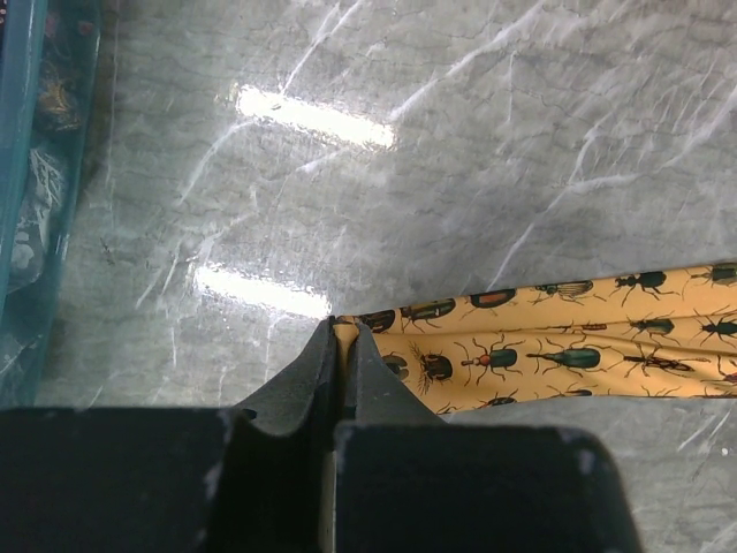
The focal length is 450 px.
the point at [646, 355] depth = 205 mm
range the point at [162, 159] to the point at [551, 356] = 197 mm
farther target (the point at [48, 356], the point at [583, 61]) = the point at [48, 356]
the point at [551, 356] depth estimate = 204 mm
